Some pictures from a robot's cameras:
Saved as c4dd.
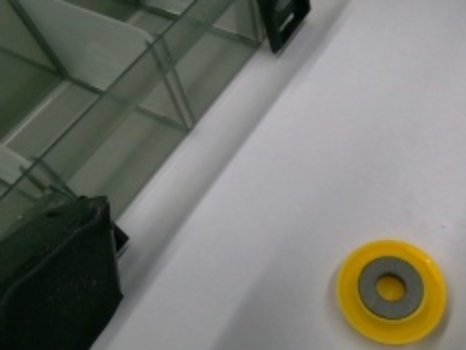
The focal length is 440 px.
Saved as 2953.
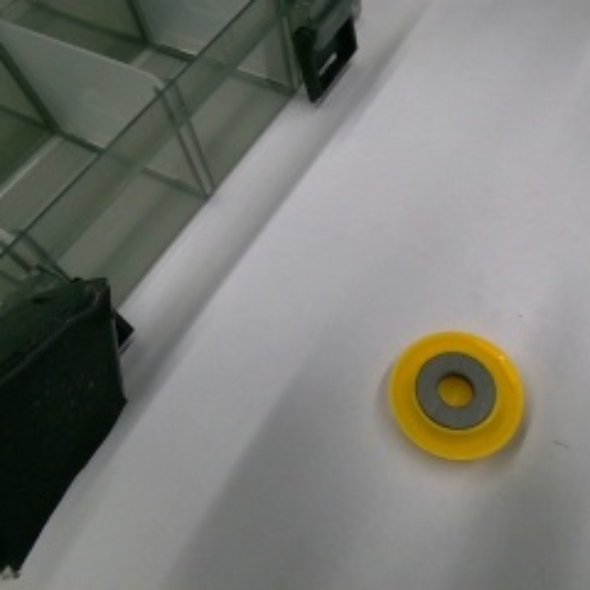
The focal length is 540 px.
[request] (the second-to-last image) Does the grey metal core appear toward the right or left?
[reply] Right.
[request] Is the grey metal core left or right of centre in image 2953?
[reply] Right.
